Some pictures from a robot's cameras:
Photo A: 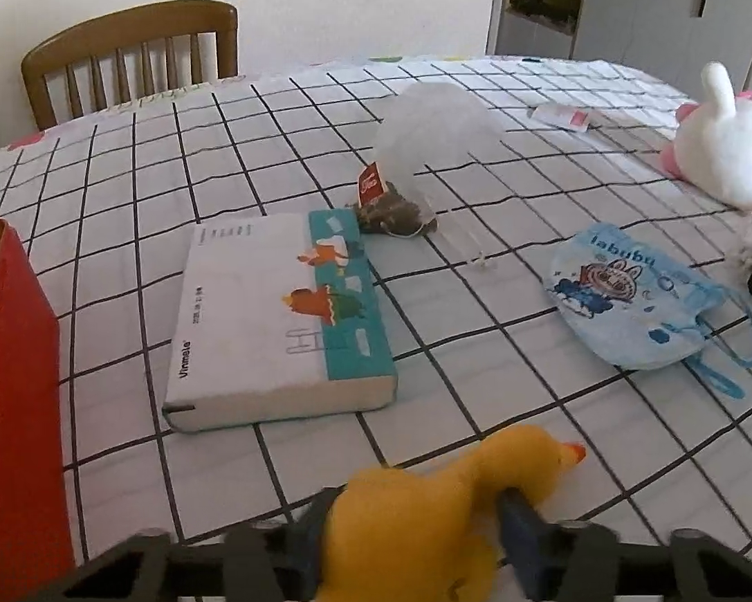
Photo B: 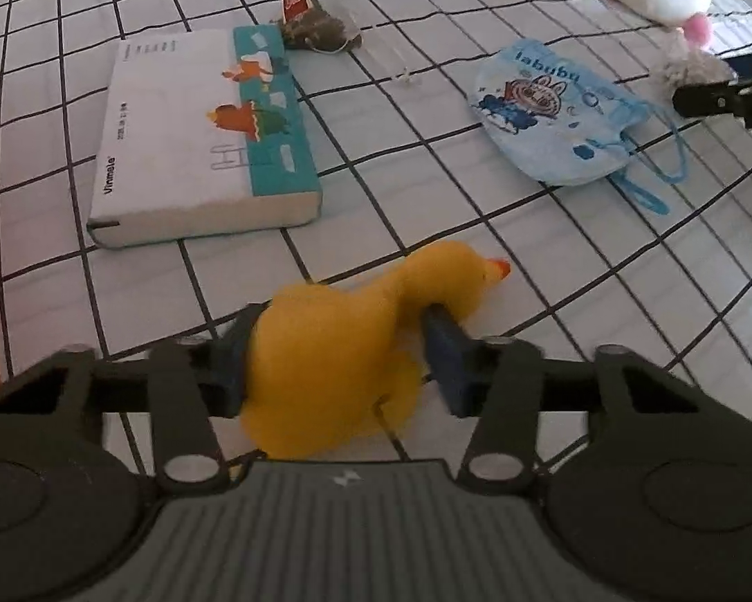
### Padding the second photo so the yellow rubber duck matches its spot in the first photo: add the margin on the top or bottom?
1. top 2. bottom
1

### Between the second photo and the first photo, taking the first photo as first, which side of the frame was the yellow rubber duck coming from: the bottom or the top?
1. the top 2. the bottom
2

